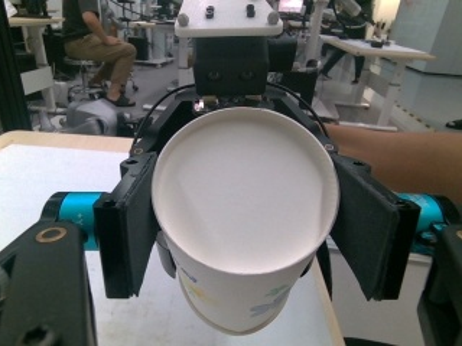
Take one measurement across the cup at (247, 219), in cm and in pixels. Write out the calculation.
Real size ≈ 4.6 cm
Edges: (157, 165), (311, 259)
Size in the image = √((311 − 157)² + (259 − 165)²) = 180 px
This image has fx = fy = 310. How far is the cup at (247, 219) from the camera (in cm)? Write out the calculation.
Distance from the camera = focal length × real size / size in the image = 310 × 4.6 / 180 = 7.9 cm
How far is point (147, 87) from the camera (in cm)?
326.2
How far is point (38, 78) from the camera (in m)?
2.335
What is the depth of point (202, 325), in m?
0.273
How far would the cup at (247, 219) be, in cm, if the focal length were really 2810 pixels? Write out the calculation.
Distance from the camera = focal length × real size / size in the image = 2810 × 4.6 / 180 = 71.8 cm
